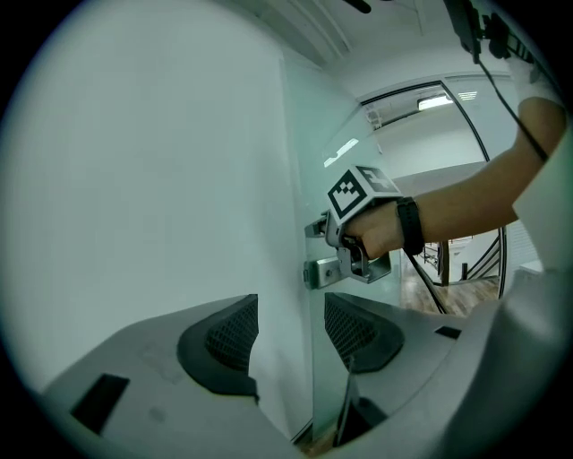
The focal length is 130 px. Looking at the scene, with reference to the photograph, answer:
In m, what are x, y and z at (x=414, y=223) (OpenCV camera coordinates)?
(0.146, -0.006, 0.124)

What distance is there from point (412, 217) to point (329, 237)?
110 millimetres

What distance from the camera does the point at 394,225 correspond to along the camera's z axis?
13.9cm

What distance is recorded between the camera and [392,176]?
2287 mm

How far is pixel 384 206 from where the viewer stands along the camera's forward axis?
0.488 ft

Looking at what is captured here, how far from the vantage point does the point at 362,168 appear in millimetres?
156

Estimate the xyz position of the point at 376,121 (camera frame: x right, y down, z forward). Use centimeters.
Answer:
(174.2, -214.4, 200.1)

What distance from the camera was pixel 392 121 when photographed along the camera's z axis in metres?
2.09

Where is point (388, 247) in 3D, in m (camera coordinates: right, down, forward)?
(0.124, 0.024, 0.147)

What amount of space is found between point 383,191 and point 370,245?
6.9 centimetres

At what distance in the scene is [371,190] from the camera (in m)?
0.14

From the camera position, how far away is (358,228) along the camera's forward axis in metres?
0.17

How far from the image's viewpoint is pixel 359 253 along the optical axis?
0.558ft

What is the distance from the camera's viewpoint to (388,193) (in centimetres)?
14.2

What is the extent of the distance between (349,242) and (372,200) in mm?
66

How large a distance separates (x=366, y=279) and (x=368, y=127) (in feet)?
4.43
